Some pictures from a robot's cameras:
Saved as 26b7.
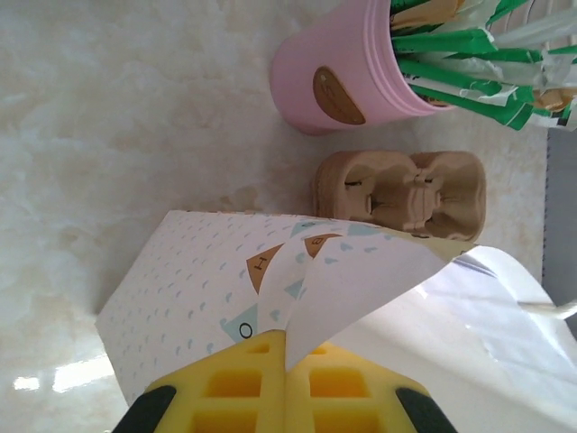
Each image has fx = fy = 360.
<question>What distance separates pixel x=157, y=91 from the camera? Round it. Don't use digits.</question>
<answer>Thirty centimetres</answer>
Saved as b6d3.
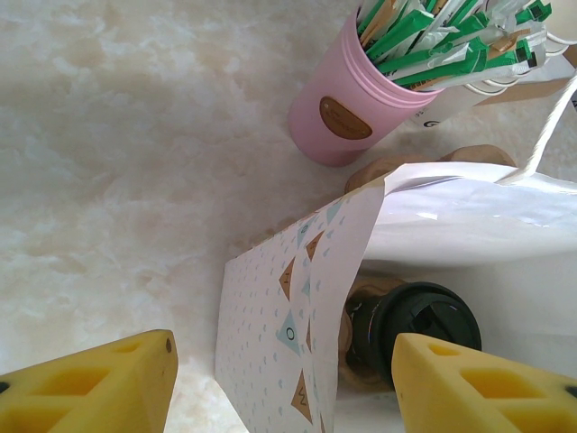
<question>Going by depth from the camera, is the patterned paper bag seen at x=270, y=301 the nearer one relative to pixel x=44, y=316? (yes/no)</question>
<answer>Yes</answer>
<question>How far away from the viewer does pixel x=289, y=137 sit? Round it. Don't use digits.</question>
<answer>Forty-two centimetres</answer>
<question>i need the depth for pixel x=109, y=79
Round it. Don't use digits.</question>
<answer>Thirty-six centimetres</answer>
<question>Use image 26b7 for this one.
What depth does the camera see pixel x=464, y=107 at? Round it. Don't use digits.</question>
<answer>Twenty centimetres</answer>
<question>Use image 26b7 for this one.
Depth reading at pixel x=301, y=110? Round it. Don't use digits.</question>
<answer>Thirty-three centimetres</answer>
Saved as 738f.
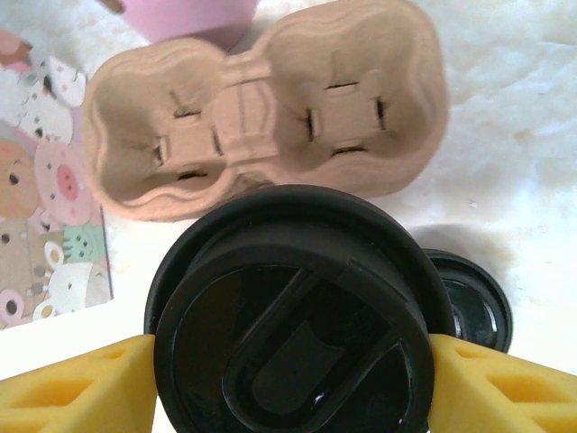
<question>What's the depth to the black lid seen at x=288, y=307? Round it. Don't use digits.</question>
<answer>Eight centimetres</answer>
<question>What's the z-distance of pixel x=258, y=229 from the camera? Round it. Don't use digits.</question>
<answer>Nine centimetres</answer>
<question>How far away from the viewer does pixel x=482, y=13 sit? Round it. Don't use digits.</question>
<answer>Twenty-six centimetres</answer>
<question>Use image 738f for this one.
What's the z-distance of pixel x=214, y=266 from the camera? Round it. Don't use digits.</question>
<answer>Eight centimetres</answer>
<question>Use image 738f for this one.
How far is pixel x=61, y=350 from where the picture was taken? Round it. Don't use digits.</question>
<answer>Thirty-one centimetres</answer>
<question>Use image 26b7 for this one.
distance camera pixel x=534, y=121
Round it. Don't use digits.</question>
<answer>Twenty-two centimetres</answer>
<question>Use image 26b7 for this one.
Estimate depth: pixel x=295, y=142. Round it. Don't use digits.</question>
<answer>Thirty-seven centimetres</answer>
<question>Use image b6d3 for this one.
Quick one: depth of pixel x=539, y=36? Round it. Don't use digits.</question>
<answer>Twenty-four centimetres</answer>
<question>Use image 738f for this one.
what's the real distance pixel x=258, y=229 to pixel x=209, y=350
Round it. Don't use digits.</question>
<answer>Three centimetres</answer>
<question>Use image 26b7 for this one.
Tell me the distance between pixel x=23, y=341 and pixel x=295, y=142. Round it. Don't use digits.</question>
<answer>Twenty-nine centimetres</answer>
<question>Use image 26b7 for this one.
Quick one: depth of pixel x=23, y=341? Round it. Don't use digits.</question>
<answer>Twenty-six centimetres</answer>
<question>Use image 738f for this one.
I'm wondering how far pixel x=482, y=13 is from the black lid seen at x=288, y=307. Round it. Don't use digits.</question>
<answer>Twenty-eight centimetres</answer>
